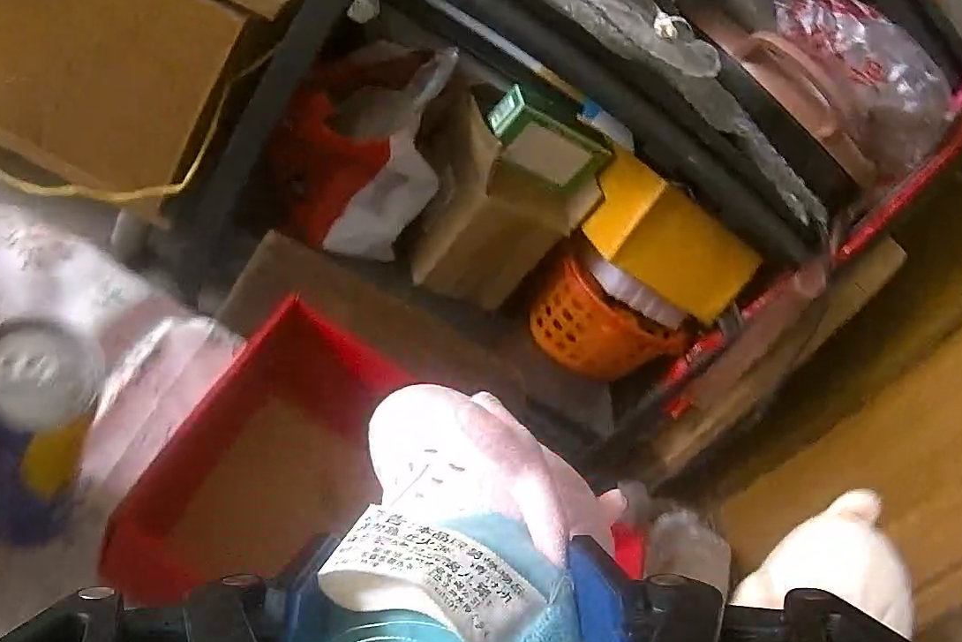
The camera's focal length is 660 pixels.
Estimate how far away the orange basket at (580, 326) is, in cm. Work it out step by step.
Physical span ≈ 17.2 cm
Edges: (540, 290), (643, 363)
Span in the image = √((643 - 540)² + (363 - 290)²) = 126 px
Depth = focal length · physical span / span in the image = 660 · 17.2 / 126 = 90.1 cm
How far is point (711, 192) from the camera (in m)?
0.580
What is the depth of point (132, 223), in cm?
64.1
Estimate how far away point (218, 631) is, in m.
0.083
